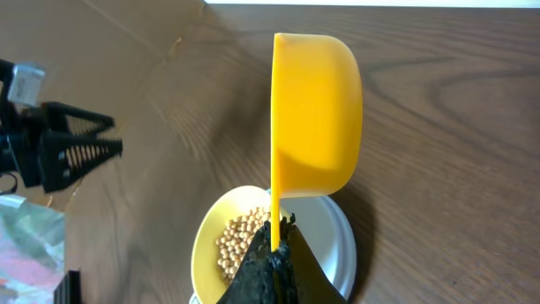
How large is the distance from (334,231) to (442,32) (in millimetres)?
257

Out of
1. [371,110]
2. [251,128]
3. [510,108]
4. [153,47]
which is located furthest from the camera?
[153,47]

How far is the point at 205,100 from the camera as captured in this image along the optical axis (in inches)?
24.38

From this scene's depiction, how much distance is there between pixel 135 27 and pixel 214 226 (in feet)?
2.50

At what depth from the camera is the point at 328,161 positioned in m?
0.09

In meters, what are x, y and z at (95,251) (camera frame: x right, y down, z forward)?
(-0.392, 0.224, 0.641)

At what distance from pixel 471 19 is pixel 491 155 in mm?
164

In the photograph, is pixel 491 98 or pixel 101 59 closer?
pixel 491 98

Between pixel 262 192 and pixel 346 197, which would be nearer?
pixel 262 192

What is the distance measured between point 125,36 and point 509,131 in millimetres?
915

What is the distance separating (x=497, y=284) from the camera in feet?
0.68

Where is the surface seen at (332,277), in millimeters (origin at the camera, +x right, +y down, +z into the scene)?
(53, 107, 245)

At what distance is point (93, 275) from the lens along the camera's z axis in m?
0.60

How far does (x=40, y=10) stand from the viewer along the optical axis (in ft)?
2.32

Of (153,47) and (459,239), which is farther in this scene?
(153,47)

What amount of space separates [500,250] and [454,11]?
26.3 cm

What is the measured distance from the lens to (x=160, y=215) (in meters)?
0.53

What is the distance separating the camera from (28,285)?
96.7 cm

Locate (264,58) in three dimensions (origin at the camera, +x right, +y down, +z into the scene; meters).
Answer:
(-0.011, -0.176, 0.539)

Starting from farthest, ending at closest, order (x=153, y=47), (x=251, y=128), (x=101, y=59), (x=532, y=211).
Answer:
(x=153, y=47) > (x=101, y=59) > (x=251, y=128) > (x=532, y=211)

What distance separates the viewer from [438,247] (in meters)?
0.24

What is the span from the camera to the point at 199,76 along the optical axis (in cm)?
69.0

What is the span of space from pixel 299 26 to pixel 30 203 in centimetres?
95.4
